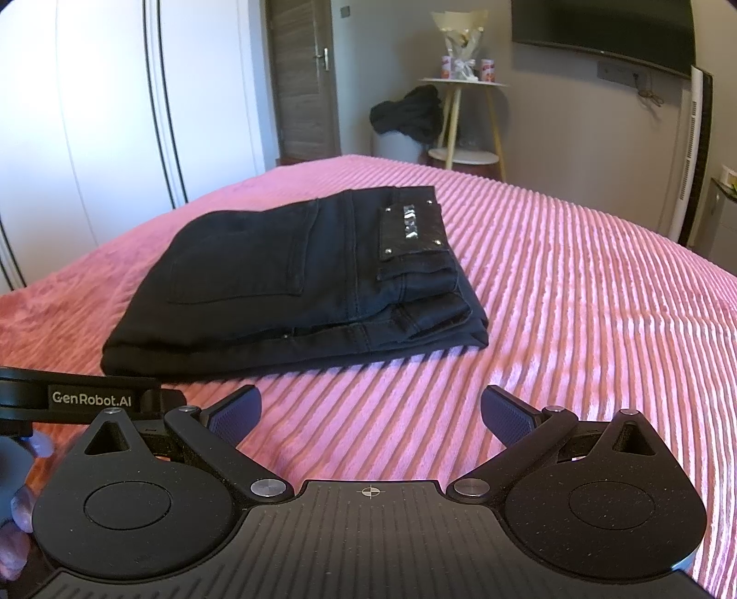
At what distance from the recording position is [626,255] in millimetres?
372

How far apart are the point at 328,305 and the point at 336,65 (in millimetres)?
2744

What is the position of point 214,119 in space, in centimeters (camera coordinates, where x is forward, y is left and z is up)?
(121.5, 67.9, 81.4)

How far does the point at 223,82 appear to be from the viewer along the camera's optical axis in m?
1.159

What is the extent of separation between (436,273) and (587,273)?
0.672 feet

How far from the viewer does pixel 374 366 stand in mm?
255

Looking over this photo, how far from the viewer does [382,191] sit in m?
0.398

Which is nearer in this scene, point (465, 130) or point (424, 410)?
point (424, 410)

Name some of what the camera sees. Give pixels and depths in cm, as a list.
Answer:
- folded pants (295, 286): 28.9 cm

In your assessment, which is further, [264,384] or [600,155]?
[600,155]

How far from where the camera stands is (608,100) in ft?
3.967

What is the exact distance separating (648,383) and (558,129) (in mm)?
1809

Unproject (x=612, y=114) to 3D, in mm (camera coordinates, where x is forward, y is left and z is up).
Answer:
(1233, -1221, 989)

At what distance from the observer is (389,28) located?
177.6 cm

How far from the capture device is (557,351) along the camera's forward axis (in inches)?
9.97

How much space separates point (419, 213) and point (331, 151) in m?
2.677

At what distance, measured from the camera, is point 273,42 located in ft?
8.228

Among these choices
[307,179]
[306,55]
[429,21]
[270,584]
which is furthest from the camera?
[306,55]
